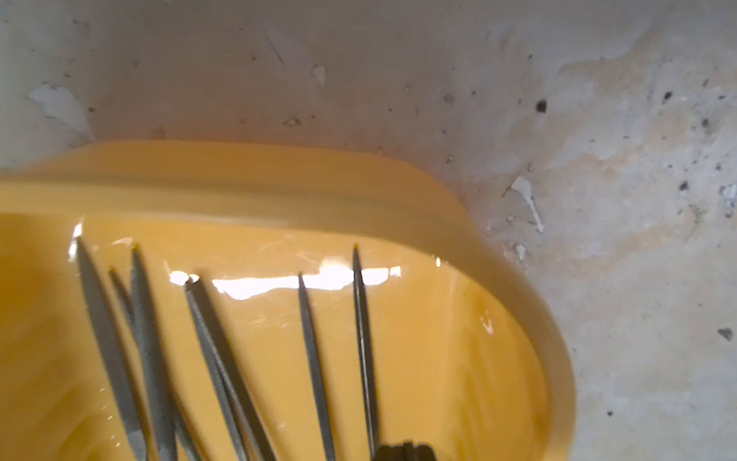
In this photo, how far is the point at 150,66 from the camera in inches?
5.10

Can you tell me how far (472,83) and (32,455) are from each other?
17.9 centimetres

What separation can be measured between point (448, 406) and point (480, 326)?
4.4 cm

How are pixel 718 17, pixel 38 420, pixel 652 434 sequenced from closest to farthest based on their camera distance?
pixel 718 17 < pixel 38 420 < pixel 652 434

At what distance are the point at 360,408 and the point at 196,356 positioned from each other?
0.215 feet

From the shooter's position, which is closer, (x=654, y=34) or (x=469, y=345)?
(x=654, y=34)

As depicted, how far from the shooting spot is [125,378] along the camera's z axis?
17.2 centimetres

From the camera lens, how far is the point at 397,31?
12.1 centimetres

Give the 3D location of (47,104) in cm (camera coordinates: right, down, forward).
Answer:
(-9.6, -3.6, 13.6)

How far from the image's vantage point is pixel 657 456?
185mm

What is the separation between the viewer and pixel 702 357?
0.16 m

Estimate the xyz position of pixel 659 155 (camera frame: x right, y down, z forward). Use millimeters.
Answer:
(91, -22, 131)

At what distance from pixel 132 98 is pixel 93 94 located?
12mm

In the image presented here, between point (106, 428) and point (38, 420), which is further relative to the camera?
point (106, 428)

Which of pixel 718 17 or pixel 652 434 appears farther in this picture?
pixel 652 434

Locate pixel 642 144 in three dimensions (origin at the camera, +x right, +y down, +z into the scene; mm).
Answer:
(84, -25, 130)

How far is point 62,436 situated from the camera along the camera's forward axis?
0.532 ft

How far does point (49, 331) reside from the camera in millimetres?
152

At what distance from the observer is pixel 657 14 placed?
0.377 feet

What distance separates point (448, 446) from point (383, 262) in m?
0.08

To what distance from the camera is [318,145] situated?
13.6 centimetres

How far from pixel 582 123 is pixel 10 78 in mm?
170

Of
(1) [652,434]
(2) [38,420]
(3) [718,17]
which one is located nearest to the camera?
(3) [718,17]
